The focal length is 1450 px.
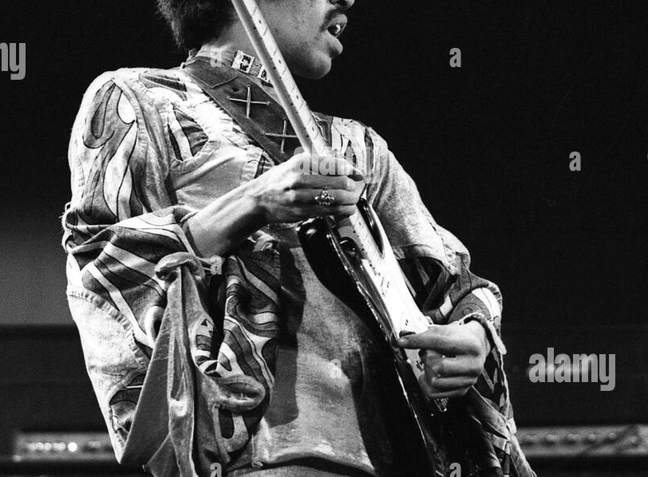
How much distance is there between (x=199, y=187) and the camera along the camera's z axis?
2590 millimetres

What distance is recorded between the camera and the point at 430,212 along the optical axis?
2865 mm

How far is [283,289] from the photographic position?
2.57m

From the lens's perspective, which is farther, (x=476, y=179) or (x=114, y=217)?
(x=476, y=179)

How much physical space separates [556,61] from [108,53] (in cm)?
94

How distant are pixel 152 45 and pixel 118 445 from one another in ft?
2.79

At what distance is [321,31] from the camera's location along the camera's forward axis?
2.75 metres

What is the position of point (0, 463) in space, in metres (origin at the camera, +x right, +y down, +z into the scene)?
(-0.65, 0.45, 2.93)

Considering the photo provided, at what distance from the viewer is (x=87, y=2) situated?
302 cm

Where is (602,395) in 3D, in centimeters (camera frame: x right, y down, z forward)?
(57, 32, 297)

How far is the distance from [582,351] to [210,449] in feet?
2.92

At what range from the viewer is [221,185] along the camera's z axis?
259cm

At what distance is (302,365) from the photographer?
2.55m

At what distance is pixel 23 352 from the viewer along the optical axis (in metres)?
2.95

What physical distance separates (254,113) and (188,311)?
0.39 metres

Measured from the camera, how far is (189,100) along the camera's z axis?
2625 mm

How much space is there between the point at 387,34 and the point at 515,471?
0.94 m

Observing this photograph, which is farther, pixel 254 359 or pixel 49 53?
pixel 49 53

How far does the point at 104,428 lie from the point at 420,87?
0.96 metres

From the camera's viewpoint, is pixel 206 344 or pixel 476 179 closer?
pixel 206 344

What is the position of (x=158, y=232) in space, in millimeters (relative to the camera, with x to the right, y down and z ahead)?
(-285, -10, 2493)
